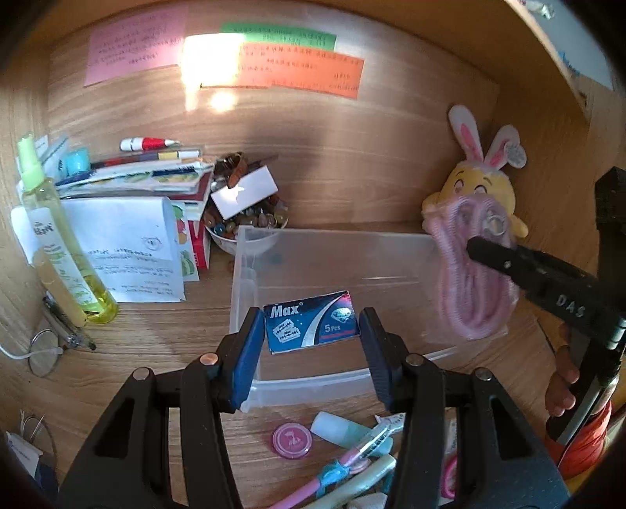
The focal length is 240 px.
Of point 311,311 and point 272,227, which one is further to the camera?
point 272,227

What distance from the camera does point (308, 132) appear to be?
11.78 inches

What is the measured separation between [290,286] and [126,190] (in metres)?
0.205

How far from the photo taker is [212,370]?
69 millimetres

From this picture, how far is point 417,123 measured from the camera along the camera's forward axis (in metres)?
0.324

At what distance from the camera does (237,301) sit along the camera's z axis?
16.5cm

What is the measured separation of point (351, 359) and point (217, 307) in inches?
5.98

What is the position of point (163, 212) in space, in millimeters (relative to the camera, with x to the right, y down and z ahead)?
(-115, -32, 158)

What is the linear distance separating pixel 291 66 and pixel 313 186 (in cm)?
18.1

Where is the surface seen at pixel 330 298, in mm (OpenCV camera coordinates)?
(9, 23, 122)

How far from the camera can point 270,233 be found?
0.238 m

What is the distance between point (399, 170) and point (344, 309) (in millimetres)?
338

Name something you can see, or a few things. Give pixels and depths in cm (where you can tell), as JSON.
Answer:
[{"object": "yellow-green spray bottle", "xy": [59, 242]}, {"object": "pink disc", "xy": [292, 439], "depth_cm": 14.4}, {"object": "clear plastic bin", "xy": [250, 250]}]

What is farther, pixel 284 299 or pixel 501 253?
pixel 284 299

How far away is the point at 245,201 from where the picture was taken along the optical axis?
0.850 ft

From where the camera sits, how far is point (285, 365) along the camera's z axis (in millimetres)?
207

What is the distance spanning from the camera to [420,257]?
0.956 ft

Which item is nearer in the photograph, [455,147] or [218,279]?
[218,279]
